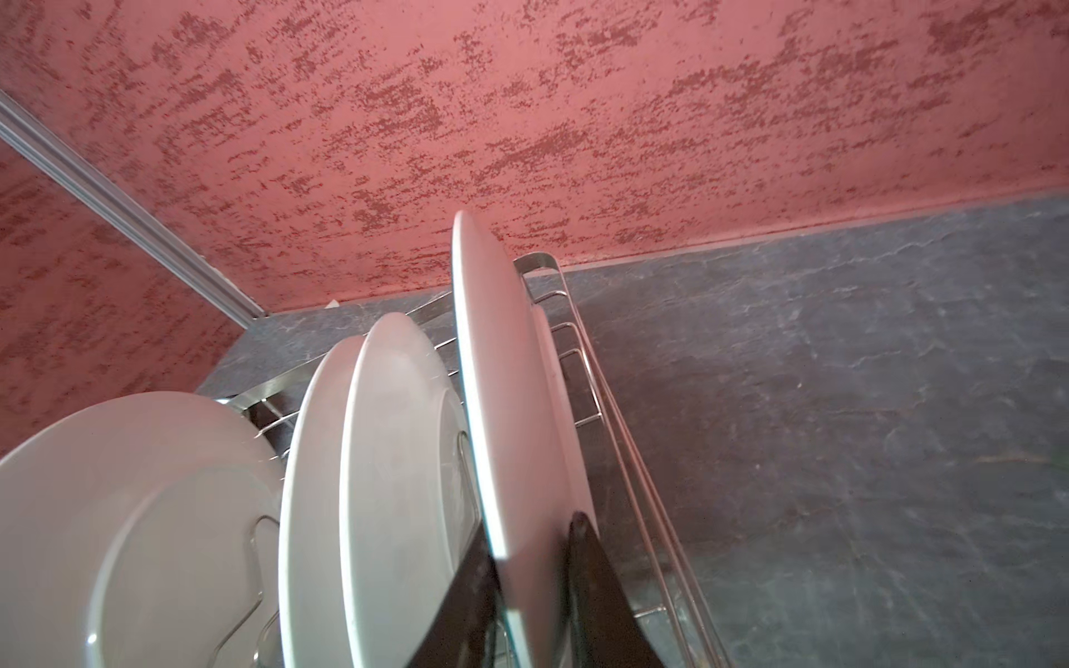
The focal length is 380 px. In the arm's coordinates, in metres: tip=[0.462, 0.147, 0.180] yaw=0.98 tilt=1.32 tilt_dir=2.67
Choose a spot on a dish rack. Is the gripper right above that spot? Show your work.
Dish rack: at (681, 606)
Spot straight below the gripper: (524, 539)
Gap right in the image: about 0.018 m
Gap up in the image: about 0.016 m (as if seen from straight overhead; perspective puts the point's pixel below the landing spot)
Image right, in the arm's axes = (cos(yaw), sin(yaw)) = (cos(0.98), sin(0.98)) = (0.557, 0.830)
Image up, in the arm's axes = (-sin(yaw), cos(yaw)) = (-0.830, 0.557)
Move = gap right * image right + gap up * image up = 0.018 * (0.557, 0.830) + 0.016 * (-0.830, 0.557) = (-0.003, 0.024) m
Goal = tip + move = (0.462, 0.147) + (-0.003, 0.024) = (0.459, 0.171) m
Length of the move = sqrt((-0.003)^2 + 0.024^2) = 0.024 m
Lined up (within 0.02 m)? 0.024 >= 0.02, so no
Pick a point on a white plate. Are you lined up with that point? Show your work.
White plate: at (309, 553)
Spot straight below the gripper: (524, 539)
Gap right in the image: about -0.070 m
Gap up in the image: about 0.005 m (as if seen from straight overhead; perspective puts the point's pixel below the landing spot)
Image right, in the arm's axes = (cos(yaw), sin(yaw)) = (cos(0.98), sin(0.98)) = (0.557, 0.830)
Image up, in the arm's axes = (-sin(yaw), cos(yaw)) = (-0.830, 0.557)
Move = gap right * image right + gap up * image up = -0.070 * (0.557, 0.830) + 0.005 * (-0.830, 0.557) = (-0.043, -0.055) m
Goal = tip + move = (0.462, 0.147) + (-0.043, -0.055) = (0.419, 0.092) m
Length of the move = sqrt((-0.043)^2 + (-0.055)^2) = 0.070 m
Lined up (within 0.02 m)? 0.070 >= 0.02, so no
